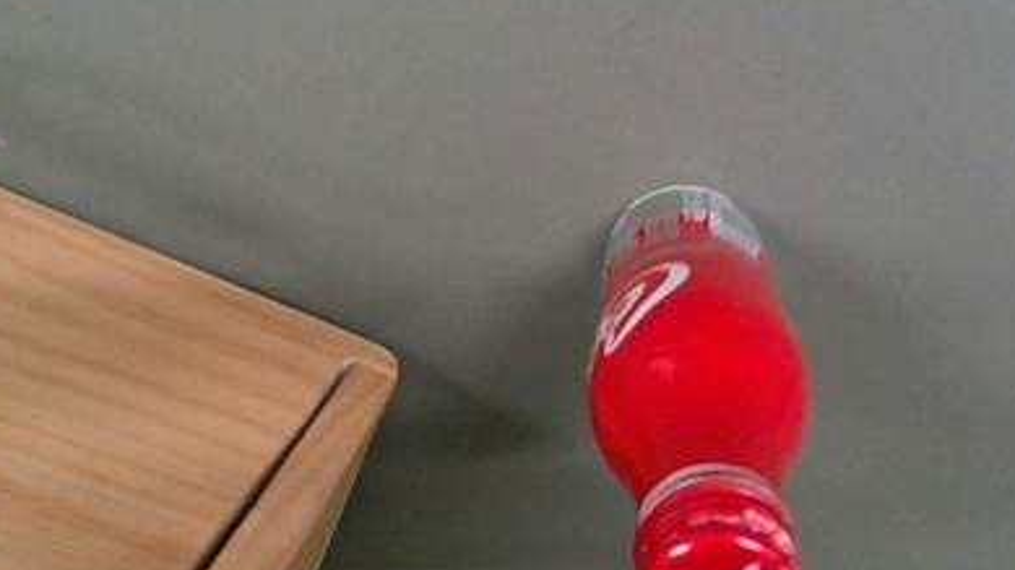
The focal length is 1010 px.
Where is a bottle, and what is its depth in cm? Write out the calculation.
Location: (696, 365)
Opposite edges: (592, 422), (805, 422)
Span in the image = 805 − 592 = 213 px
Physical span ≈ 4.8 cm
Depth = focal length × physical span / span in the image = 1010 × 4.8 / 213 = 22.8 cm
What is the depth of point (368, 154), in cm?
32.1
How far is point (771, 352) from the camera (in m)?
0.224
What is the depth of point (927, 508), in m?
0.373
